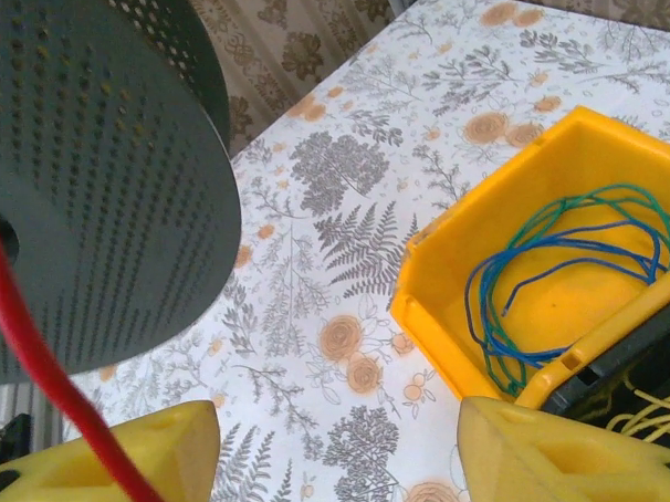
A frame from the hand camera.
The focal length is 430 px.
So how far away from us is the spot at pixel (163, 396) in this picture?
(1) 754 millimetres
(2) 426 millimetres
2
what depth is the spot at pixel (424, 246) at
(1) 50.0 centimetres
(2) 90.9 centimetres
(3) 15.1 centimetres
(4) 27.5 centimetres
4
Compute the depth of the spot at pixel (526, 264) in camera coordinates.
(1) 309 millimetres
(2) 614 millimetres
1
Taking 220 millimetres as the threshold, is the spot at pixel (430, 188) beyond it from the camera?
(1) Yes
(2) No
1
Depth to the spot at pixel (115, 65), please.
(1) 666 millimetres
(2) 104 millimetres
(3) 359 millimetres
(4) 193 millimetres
2
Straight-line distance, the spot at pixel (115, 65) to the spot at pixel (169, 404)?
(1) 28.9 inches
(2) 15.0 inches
2
